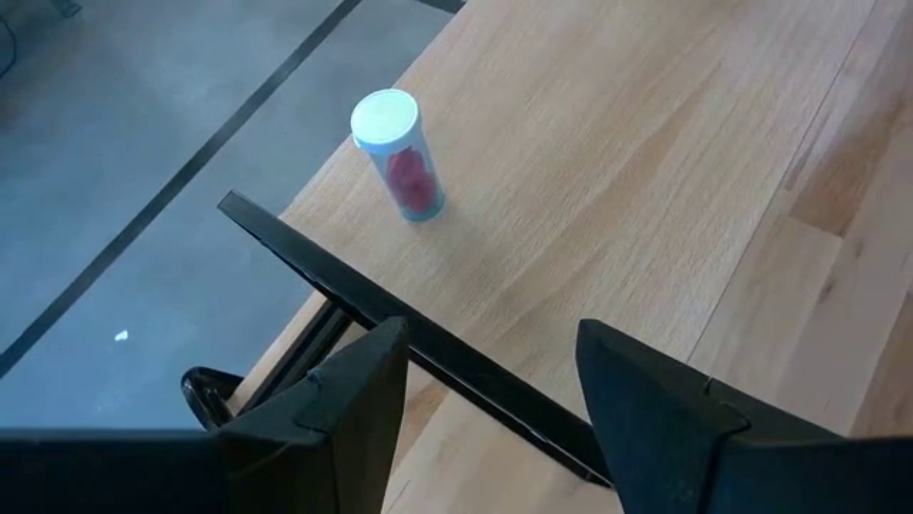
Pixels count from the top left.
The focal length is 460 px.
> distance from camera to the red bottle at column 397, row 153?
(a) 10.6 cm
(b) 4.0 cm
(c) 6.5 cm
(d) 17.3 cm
d
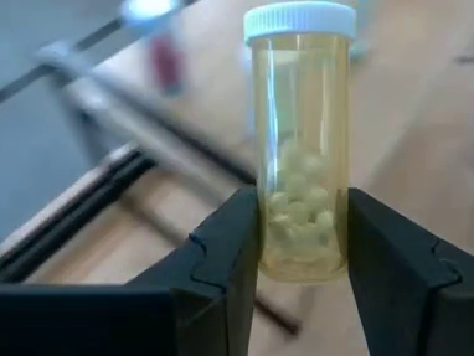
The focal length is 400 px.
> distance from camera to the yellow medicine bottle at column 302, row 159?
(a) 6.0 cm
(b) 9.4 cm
b
